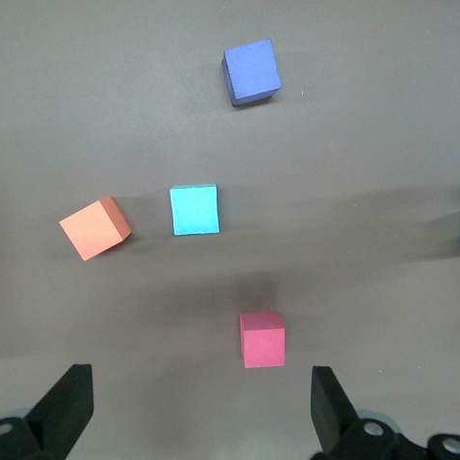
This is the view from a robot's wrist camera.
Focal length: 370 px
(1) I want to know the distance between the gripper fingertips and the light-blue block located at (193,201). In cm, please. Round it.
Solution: About 33 centimeters straight-line.
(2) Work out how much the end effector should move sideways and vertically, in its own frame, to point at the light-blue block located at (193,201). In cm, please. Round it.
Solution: It's 3 centimeters to the left and 8 centimeters up.
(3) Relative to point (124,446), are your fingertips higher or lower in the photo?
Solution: In the photo, the fingertips appear higher than point (124,446).
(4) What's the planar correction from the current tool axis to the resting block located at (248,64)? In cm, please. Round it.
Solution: Aligning the claw with the resting block located at (248,64) in the end effector's frame takes 4 centimeters to the right and 24 centimeters up.
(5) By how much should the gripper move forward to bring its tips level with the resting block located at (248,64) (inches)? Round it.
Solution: 12 inches from the fingertips.
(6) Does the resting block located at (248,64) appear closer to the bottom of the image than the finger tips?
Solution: No.
